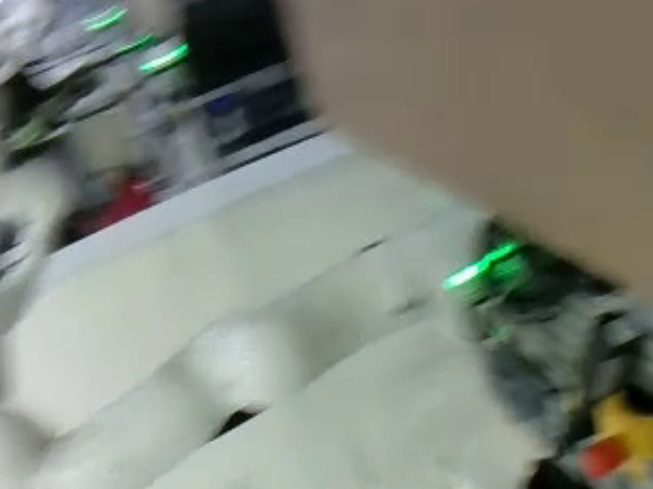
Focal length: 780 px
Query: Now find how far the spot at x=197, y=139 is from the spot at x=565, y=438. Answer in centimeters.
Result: Around 223.2cm, point to point.
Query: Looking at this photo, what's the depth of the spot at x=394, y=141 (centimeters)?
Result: About 84.3cm.
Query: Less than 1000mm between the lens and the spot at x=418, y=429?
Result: Nope
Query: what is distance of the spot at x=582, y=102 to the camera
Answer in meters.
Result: The camera is 0.503m from the spot at x=582, y=102.
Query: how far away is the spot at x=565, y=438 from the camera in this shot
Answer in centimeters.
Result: About 88.8cm.
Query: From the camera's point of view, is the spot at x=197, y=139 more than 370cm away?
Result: Nope
